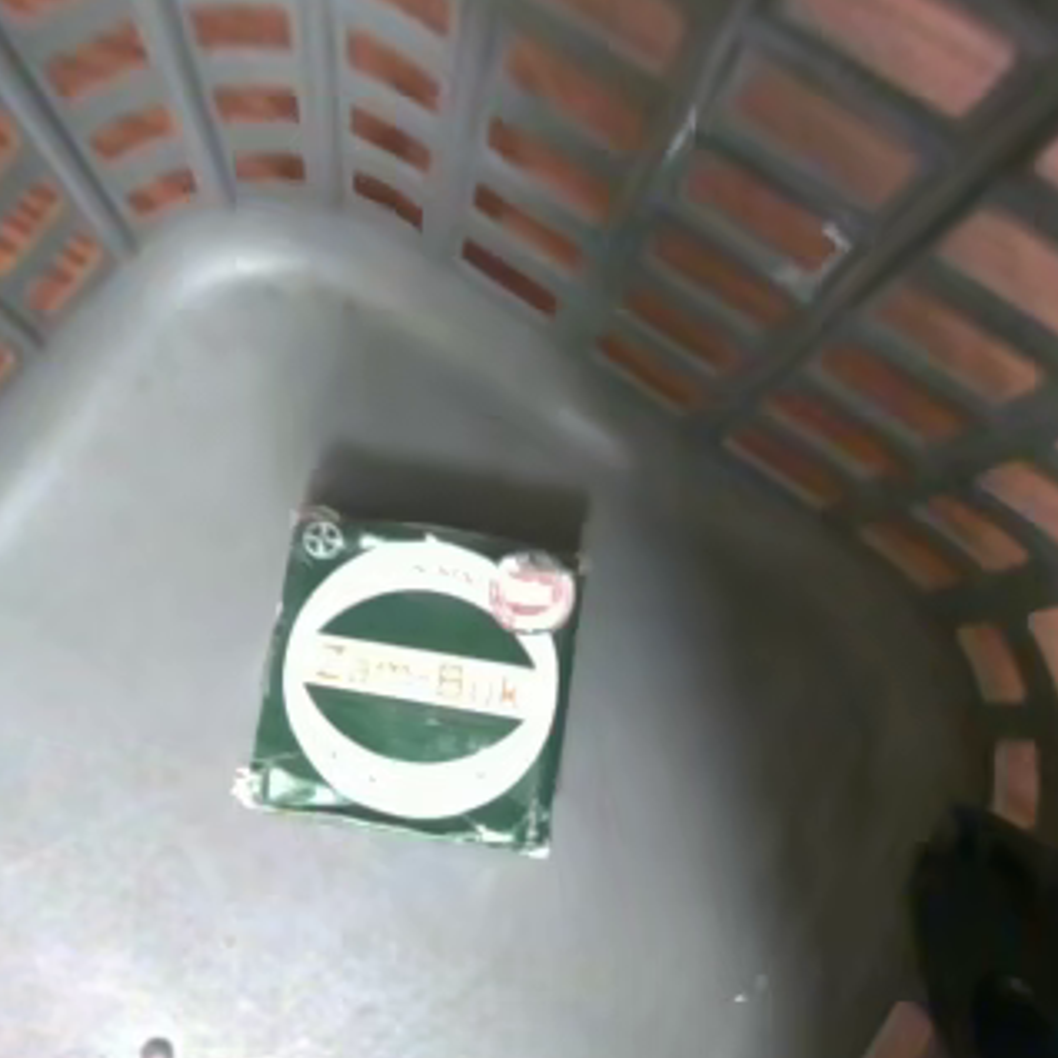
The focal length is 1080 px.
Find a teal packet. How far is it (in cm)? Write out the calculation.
Pixel: (430, 613)
Opposite edges: (390, 828), (442, 526)
Apparent size = sqrt((442 - 390)**2 + (828 - 526)**2) = 306 px
True size ~ 6.2 cm
Distance from the camera = focal length * true size / apparent size = 1080 * 6.2 / 306 = 21.9 cm
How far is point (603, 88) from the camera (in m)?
0.165
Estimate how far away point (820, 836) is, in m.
0.239
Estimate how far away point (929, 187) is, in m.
0.142
